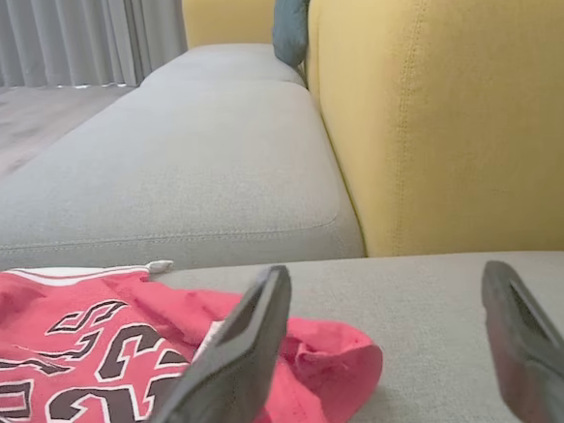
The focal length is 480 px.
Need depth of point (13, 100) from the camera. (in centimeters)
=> 333.9 centimeters
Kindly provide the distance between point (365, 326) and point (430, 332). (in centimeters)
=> 5.1 centimeters
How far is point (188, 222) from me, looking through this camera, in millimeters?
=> 659 millimeters
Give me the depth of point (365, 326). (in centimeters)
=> 36.2 centimeters
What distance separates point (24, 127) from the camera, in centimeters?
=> 266.6 centimeters
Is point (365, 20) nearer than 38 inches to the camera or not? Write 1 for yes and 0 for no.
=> 1
